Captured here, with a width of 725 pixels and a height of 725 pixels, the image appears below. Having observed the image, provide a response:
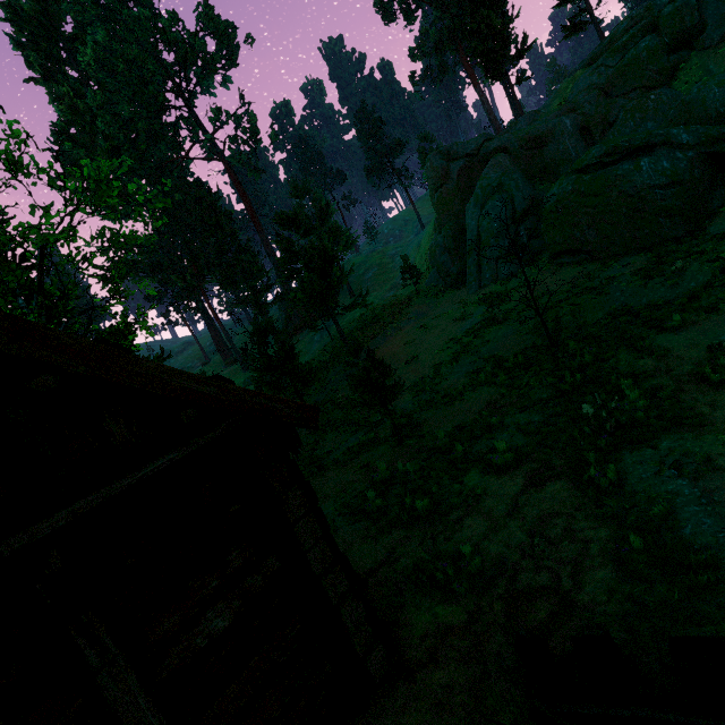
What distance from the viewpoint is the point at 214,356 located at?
70.7 metres

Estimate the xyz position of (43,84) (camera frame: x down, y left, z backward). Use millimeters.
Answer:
(-38192, 43792, -49781)

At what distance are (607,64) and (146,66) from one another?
45.1 metres

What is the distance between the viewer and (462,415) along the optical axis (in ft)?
38.1

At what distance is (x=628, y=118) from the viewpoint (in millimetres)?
23859

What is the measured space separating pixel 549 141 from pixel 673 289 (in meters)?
20.3

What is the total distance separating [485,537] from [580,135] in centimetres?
2989

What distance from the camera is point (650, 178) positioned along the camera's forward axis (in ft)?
50.0

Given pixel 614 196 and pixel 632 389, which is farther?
pixel 614 196

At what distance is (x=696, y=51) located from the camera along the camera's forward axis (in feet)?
74.3

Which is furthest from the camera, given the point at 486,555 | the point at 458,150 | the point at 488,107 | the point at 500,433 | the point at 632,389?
the point at 488,107

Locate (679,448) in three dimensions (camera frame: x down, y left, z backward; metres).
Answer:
(1.42, -5.25, -6.01)

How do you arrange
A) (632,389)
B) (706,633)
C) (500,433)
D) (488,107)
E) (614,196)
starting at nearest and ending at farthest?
(706,633) < (632,389) < (500,433) < (614,196) < (488,107)

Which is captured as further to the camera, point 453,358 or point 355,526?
point 453,358

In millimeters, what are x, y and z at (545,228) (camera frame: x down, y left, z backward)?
(-7574, -10322, -20453)

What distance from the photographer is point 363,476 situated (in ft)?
34.5

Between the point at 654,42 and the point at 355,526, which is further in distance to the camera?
the point at 654,42

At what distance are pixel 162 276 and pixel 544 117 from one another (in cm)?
5847

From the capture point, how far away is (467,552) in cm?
555

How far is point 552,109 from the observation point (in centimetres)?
2961

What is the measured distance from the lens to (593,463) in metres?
6.05

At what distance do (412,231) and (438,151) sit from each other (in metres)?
43.7

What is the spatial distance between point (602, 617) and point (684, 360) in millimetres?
7282
